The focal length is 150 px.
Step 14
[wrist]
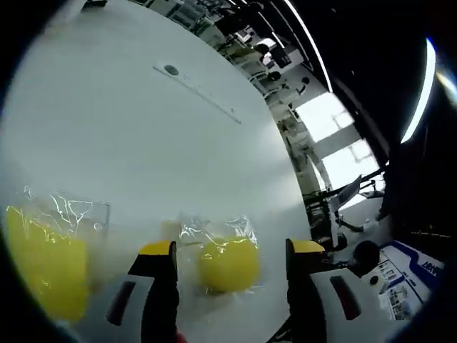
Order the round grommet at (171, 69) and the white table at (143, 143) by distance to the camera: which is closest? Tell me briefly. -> the white table
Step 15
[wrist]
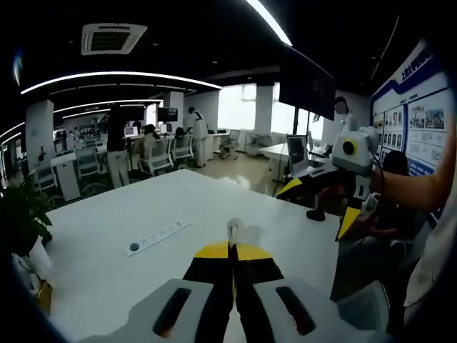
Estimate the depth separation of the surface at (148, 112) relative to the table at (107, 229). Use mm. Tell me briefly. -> 5475 millimeters, approximately.
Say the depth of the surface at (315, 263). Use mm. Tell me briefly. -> 371 millimeters.
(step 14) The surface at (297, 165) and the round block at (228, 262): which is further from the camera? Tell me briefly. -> The surface at (297, 165), I'd say.
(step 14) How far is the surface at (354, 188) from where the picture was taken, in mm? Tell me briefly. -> I'd estimate 669 millimeters.
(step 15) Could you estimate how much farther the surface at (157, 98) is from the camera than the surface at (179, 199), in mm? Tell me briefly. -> 5346 millimeters farther.
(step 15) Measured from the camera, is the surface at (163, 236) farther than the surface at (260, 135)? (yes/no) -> no
